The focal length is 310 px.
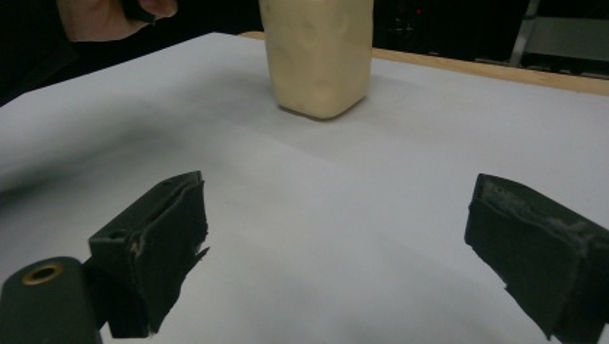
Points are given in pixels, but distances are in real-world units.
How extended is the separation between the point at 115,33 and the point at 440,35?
179.9 centimetres

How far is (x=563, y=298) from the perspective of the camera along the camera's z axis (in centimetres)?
6.4

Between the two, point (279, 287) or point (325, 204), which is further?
point (325, 204)

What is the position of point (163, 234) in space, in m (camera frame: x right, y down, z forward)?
(-0.032, 0.014, 0.070)

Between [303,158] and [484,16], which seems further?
[484,16]

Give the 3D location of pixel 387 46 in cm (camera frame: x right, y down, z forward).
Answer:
(43.7, -66.0, 163.9)

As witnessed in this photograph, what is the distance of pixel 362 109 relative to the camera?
1.045ft

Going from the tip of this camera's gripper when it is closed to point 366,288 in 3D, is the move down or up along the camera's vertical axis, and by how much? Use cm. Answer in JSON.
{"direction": "down", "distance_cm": 5.5}

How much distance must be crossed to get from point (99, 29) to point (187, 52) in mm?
318

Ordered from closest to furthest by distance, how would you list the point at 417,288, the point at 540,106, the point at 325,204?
the point at 417,288 < the point at 325,204 < the point at 540,106

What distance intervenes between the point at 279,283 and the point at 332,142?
0.465 ft

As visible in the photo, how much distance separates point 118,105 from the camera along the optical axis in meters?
0.39

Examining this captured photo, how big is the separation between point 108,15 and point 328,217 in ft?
0.74

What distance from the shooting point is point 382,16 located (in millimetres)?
1518

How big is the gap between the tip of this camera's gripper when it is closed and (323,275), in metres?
0.08

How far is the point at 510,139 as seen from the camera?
0.26 m

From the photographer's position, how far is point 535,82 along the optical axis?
14.64 inches

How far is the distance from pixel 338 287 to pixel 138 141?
252 mm

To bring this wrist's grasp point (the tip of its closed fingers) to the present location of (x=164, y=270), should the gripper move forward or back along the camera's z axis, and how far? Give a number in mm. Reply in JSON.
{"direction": "back", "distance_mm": 41}

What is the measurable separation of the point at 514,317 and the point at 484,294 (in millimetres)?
15

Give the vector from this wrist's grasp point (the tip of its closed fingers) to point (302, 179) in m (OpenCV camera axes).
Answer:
(-0.010, 0.000, 0.127)

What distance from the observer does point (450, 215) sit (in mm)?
198

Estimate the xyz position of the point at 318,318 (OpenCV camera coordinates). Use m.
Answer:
(0.007, 0.073, 0.154)

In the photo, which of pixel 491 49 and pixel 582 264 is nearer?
pixel 582 264

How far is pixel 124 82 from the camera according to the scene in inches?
17.75

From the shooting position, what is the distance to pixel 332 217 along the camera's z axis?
20.7 centimetres

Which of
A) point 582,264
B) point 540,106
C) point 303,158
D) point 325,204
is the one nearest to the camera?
point 582,264
